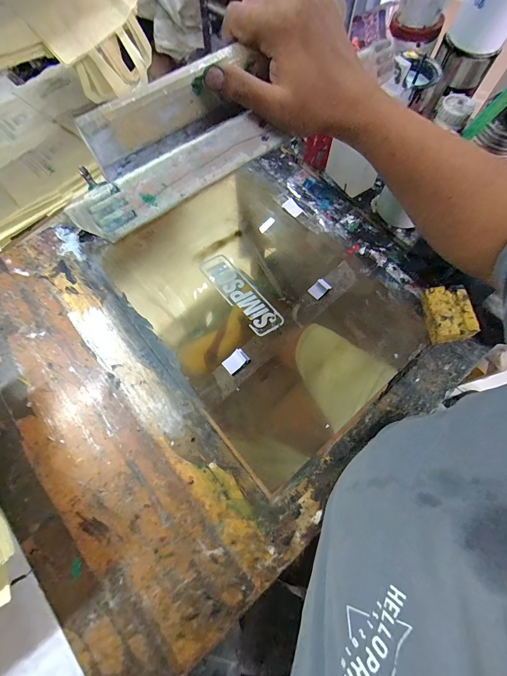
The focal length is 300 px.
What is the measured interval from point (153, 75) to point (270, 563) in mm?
2769

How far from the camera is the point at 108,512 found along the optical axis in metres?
0.442

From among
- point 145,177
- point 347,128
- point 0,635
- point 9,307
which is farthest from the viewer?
point 9,307

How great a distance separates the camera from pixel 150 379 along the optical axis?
515 mm

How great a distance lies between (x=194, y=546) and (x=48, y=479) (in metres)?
0.243

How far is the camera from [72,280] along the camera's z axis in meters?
0.584

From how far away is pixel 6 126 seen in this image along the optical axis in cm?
120.5

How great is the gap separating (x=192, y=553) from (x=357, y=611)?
0.932 feet

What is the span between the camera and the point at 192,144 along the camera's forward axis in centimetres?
25.5

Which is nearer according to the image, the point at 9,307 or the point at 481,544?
the point at 481,544

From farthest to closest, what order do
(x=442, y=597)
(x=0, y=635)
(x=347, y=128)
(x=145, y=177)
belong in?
1. (x=0, y=635)
2. (x=347, y=128)
3. (x=145, y=177)
4. (x=442, y=597)

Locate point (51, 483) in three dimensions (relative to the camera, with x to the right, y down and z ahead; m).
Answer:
(-0.303, 0.219, 0.454)

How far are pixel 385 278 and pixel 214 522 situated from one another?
0.519 m

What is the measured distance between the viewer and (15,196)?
1029 millimetres

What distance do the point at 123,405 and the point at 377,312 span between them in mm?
475

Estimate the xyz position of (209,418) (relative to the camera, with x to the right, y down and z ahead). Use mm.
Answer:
(-72, 131, 492)

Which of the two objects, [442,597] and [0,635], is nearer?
[442,597]

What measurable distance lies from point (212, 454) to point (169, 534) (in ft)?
0.395

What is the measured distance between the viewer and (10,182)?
1055mm

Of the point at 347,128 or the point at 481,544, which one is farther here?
the point at 347,128

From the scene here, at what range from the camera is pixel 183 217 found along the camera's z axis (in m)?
0.634

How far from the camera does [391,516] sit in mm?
260

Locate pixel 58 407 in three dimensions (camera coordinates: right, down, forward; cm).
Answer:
(-32.2, 11.5, 49.7)
